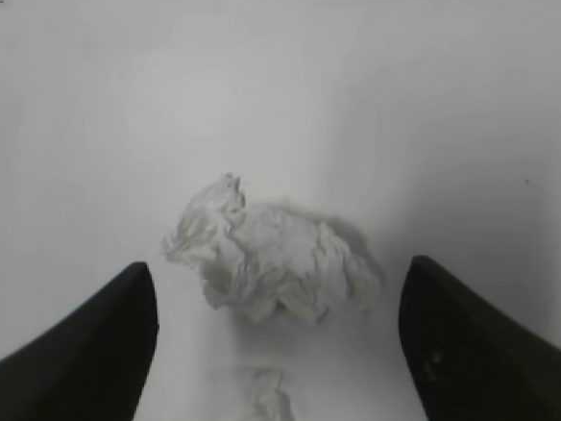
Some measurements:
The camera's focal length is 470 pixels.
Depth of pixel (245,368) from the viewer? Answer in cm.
Somewhere near 16.7 cm.
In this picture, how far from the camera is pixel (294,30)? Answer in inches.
About 5.9 in.
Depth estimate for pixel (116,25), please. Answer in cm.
The camera is 15.2 cm from pixel (116,25).
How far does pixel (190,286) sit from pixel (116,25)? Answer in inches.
About 3.5 in apart.
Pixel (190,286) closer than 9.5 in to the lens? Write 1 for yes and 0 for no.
1
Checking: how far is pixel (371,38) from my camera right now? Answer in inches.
Its depth is about 5.9 in.
